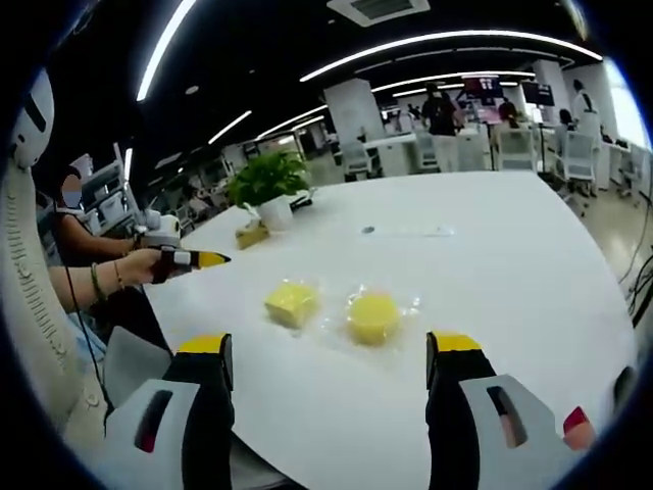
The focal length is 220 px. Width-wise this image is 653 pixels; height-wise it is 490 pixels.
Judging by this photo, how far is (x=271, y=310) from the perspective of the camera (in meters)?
0.413

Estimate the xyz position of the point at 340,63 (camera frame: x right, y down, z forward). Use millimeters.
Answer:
(237, -3494, 3189)

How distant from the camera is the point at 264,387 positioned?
0.908 feet

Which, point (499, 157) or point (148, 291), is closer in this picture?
point (148, 291)

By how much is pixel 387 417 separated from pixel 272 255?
1.925 feet

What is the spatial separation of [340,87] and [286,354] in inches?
243.30

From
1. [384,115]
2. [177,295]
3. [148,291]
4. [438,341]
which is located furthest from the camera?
[384,115]

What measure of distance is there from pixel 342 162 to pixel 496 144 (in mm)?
2520

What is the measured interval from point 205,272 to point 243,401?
62.9 centimetres

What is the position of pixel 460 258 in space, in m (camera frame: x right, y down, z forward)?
(0.280, 0.037, 0.395)

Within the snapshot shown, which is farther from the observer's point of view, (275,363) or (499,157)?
(499,157)

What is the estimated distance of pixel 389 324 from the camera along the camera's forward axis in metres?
0.291

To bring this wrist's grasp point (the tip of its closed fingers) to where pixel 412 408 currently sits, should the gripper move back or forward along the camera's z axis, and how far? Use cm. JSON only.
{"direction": "forward", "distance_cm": 6.2}

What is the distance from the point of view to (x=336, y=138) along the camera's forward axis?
5.298 m

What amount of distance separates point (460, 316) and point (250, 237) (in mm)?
768

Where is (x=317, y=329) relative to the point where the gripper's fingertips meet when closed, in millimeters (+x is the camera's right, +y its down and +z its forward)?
(-30, 103, 238)

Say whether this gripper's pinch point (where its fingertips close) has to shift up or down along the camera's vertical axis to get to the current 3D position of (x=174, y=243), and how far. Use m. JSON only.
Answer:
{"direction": "up", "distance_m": 0.051}

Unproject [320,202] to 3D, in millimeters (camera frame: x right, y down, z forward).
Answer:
(-37, -192, 1067)

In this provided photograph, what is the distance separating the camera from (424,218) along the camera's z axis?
23.43 inches

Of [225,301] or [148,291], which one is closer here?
[225,301]

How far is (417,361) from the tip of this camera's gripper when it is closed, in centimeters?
19.9

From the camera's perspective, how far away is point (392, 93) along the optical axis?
4770 millimetres

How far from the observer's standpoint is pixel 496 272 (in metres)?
0.321

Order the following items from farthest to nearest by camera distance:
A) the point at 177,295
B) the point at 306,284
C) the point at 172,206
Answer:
the point at 172,206 > the point at 177,295 > the point at 306,284

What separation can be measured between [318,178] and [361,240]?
15.827 ft

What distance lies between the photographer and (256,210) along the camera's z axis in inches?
34.49

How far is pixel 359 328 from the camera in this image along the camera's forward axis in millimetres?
304
